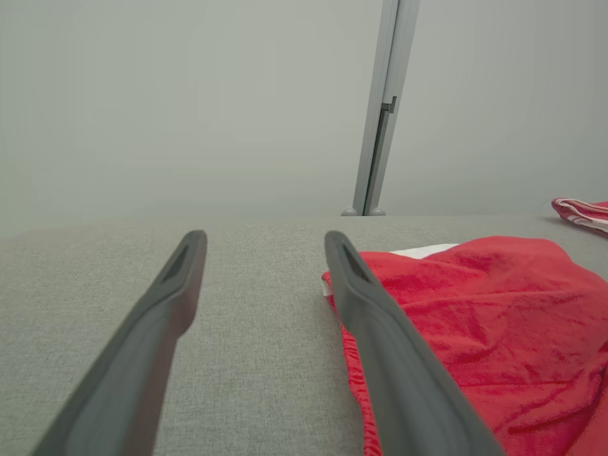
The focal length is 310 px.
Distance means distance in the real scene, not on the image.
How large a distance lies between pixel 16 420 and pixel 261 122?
0.595m

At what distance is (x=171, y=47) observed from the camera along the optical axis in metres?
0.558

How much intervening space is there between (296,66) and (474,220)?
0.426 meters

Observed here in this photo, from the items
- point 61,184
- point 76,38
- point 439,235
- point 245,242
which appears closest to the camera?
point 245,242

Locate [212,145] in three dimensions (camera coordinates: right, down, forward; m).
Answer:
(-0.200, -0.180, 0.661)

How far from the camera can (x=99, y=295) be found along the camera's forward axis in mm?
278

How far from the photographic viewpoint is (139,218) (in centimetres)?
71.6

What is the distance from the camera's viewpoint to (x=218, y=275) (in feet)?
1.026

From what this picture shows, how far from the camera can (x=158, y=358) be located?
2.50 inches

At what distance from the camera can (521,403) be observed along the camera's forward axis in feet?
0.623

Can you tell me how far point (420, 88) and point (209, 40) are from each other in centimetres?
43.9

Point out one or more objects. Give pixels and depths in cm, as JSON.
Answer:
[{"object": "garment", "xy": [503, 330], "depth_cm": 21.0}]

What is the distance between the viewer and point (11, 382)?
196 mm

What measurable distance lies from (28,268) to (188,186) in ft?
1.348

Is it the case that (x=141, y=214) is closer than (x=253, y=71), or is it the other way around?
(x=253, y=71)

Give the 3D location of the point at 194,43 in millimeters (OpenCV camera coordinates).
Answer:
(-208, -351, 561)

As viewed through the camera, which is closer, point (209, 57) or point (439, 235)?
point (439, 235)

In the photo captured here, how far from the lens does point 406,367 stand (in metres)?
0.064
